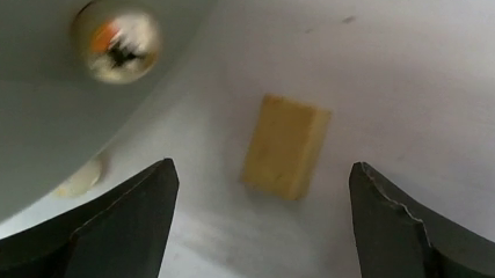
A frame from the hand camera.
the small tan block seen at 284,146, width
Answer in a sentence.
The real-world width of the small tan block seen at 284,146 is close to 2.5 cm.

How far is the small tan block seen at 284,146 to the shiny metal ball seen at 116,38? Answer in a sentence.
As the crow flies, the small tan block seen at 284,146 to the shiny metal ball seen at 116,38 is 6.4 cm.

